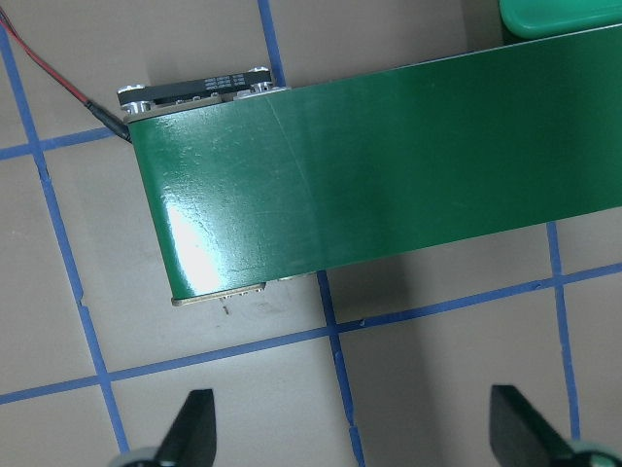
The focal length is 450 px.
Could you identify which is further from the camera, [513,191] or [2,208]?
[2,208]

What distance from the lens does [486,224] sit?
1.251 feet

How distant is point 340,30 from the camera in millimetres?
422

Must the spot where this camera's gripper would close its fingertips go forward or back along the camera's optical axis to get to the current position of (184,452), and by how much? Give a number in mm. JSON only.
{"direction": "back", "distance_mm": 47}

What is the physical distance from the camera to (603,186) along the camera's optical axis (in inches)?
15.13

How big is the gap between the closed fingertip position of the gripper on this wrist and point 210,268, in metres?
0.239

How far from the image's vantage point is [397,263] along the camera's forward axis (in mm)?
458

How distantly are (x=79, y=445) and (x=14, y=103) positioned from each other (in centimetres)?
35.0

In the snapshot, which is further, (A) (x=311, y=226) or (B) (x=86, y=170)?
(B) (x=86, y=170)

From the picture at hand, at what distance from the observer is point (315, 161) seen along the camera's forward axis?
369 mm

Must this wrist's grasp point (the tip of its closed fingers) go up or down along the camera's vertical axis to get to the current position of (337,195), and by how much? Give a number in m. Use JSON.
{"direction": "up", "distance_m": 0.091}

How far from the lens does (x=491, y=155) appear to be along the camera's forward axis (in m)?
0.376

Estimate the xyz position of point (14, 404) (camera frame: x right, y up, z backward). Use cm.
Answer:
(-30.9, -17.4, -46.3)

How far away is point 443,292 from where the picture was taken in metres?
0.465

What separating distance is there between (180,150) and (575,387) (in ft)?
1.558

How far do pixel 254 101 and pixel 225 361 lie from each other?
263mm

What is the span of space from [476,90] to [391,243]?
5.62 inches

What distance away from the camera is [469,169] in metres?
0.376

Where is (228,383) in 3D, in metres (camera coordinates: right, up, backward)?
(-0.088, -0.155, -0.470)

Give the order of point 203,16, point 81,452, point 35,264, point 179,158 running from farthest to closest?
1. point 81,452
2. point 35,264
3. point 203,16
4. point 179,158

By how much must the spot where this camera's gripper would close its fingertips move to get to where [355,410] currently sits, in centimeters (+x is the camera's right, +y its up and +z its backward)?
(3.2, -12.9, -32.1)

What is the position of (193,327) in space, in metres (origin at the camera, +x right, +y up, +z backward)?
(-0.122, -0.094, -0.459)

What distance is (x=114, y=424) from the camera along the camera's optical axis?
472 millimetres

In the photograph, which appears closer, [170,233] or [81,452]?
[170,233]

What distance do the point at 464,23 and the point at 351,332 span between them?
0.321 meters

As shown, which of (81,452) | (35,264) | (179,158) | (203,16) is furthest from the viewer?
(81,452)
